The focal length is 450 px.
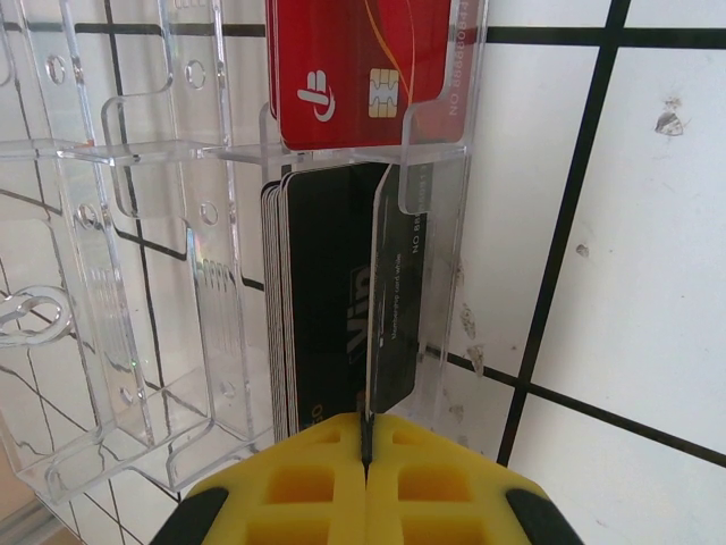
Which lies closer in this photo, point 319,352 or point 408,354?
point 319,352

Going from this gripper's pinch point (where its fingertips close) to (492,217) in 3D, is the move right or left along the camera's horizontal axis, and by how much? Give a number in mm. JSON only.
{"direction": "right", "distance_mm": 37}

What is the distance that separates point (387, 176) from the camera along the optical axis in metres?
0.107

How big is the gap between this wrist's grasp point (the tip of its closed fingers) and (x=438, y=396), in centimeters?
7.5

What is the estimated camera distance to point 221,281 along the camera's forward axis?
21.0 centimetres

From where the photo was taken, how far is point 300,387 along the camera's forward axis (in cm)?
11.6

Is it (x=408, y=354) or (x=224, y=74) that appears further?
(x=224, y=74)

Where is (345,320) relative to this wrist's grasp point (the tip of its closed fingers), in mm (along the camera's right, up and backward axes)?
(-6, 22, -26)

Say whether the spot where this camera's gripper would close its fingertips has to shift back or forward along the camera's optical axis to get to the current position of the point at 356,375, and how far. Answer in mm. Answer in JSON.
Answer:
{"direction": "forward", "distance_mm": 33}

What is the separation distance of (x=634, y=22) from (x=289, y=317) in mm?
104

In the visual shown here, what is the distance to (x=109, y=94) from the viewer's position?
212mm

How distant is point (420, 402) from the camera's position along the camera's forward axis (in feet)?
0.540

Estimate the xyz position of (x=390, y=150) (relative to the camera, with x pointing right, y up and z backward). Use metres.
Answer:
(0.007, 0.031, -0.112)

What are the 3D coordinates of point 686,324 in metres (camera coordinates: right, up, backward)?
(0.083, -0.013, -0.114)

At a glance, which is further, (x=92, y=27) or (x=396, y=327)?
(x=92, y=27)

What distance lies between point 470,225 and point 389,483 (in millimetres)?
89

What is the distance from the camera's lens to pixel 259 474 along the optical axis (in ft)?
0.225

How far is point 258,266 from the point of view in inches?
7.64

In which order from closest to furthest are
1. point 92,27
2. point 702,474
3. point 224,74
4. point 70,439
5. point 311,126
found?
point 311,126 < point 702,474 < point 224,74 < point 92,27 < point 70,439

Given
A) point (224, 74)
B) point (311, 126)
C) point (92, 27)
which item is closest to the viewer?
point (311, 126)

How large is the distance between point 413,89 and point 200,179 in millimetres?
119

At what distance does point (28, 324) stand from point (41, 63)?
224 mm

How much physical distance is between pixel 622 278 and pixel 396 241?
61 millimetres

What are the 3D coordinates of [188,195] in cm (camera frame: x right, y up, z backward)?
(-7.8, 3.6, -20.4)

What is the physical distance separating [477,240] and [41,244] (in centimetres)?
30.7

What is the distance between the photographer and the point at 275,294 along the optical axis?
110 millimetres

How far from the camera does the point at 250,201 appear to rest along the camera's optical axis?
184mm
